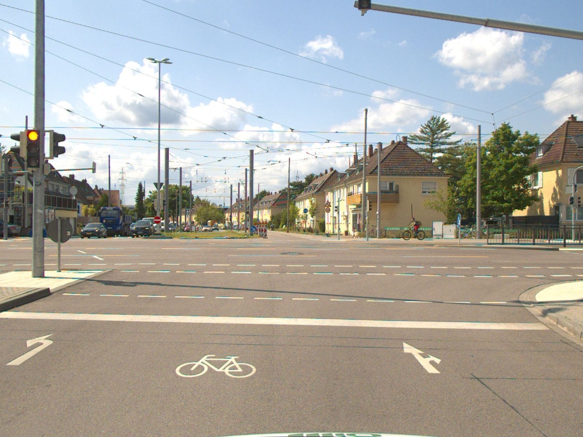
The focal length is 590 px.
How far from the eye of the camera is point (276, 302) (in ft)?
33.9

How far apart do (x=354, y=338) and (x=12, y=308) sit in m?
5.30

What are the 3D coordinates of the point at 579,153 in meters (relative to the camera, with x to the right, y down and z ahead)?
(24.48, -5.28, 49.43)

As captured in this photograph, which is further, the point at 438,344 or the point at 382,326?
the point at 382,326

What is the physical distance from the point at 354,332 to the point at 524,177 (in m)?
45.3

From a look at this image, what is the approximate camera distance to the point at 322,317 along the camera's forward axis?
9.15 m

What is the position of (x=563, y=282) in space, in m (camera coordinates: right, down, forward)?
(6.43, 1.44, 13.80)

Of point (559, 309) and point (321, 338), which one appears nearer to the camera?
point (321, 338)

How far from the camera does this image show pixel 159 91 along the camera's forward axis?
162ft

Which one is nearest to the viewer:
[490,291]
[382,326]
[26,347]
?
[26,347]

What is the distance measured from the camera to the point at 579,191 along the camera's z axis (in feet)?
159

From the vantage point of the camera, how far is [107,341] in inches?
278

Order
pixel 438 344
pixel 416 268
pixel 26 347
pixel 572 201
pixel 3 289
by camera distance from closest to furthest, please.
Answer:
pixel 26 347 < pixel 438 344 < pixel 3 289 < pixel 416 268 < pixel 572 201

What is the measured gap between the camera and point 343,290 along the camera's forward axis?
1219 cm

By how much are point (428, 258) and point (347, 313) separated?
405 inches

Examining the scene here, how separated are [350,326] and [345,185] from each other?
6672 cm

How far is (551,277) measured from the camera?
14.8m

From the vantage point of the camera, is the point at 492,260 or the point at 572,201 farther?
the point at 572,201

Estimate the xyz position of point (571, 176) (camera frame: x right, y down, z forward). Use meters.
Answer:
(23.30, -3.36, 48.53)

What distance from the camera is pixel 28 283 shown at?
1222cm

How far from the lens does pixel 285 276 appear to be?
14.2 metres

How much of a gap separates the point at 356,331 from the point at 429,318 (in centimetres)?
176

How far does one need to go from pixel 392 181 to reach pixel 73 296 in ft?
180
